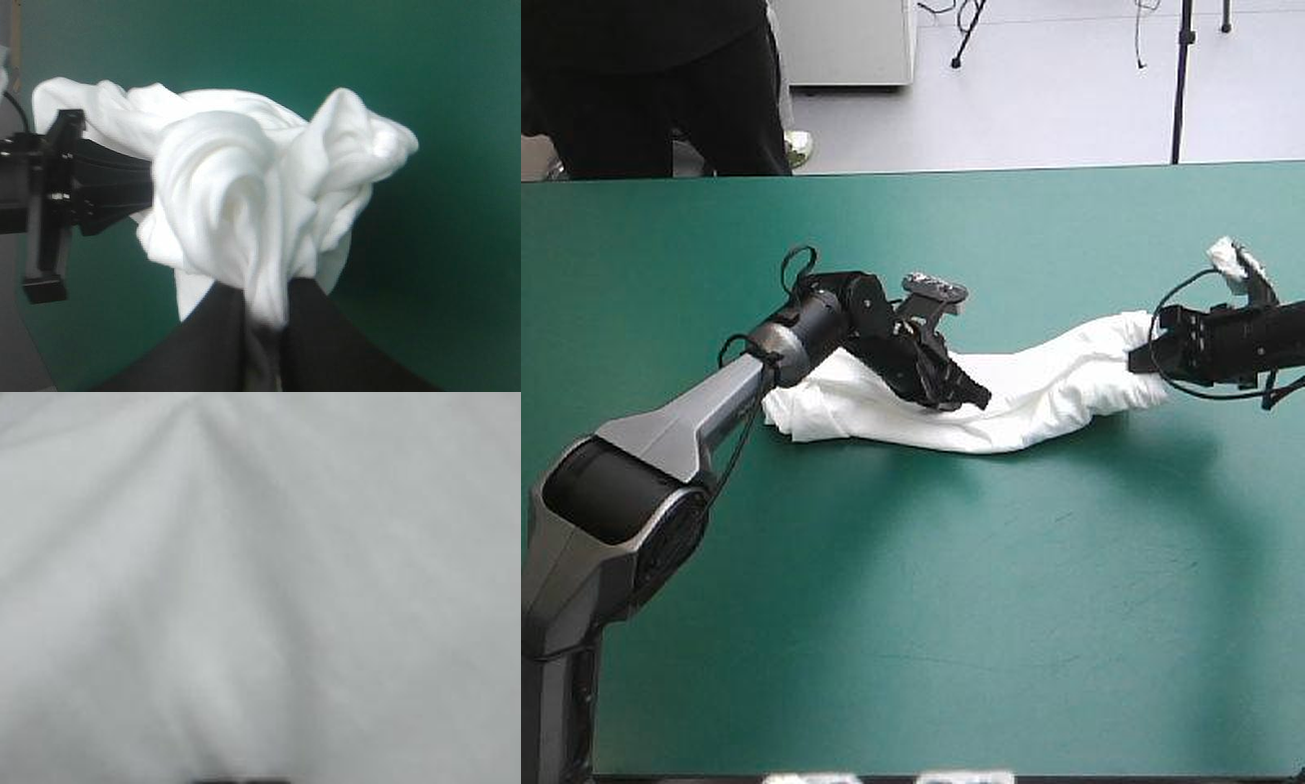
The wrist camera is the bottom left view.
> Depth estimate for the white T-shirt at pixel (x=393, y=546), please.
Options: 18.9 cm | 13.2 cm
13.2 cm
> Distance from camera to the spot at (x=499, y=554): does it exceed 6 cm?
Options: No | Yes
Yes
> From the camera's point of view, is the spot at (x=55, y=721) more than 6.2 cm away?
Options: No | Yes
Yes
